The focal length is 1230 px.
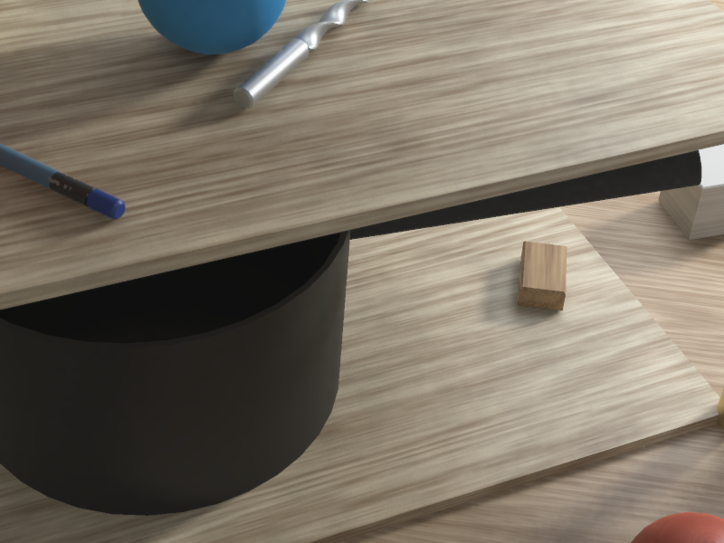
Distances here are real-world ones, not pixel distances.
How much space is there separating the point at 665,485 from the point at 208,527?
0.230 m

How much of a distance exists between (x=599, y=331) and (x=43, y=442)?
0.314 m

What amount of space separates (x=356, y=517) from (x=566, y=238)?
0.829ft

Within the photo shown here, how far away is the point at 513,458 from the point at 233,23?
0.866 feet

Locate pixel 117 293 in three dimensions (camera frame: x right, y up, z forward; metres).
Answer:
(-0.139, -0.013, 0.697)

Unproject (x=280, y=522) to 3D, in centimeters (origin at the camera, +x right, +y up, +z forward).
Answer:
(-3.9, -12.0, 58.5)

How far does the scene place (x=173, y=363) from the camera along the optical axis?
1.700 ft

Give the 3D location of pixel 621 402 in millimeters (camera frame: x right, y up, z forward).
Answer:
(138, -70, 654)

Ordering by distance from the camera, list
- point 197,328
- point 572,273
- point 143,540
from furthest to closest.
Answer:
point 572,273
point 197,328
point 143,540

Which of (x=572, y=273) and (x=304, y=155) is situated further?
(x=572, y=273)

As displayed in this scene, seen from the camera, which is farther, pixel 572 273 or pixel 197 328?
pixel 572 273

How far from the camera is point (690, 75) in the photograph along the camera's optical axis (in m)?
0.539

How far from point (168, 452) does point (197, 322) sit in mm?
136

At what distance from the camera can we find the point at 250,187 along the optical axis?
0.465 m

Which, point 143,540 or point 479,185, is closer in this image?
point 479,185

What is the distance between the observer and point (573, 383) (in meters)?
0.663

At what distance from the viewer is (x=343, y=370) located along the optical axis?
66.3 cm

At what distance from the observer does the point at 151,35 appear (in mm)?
546

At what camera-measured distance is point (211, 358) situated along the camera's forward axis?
1.719ft

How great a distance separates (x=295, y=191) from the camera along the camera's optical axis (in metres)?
0.465

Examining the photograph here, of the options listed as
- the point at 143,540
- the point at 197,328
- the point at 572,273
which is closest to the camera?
the point at 143,540

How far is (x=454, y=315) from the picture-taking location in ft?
2.297

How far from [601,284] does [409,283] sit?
114mm
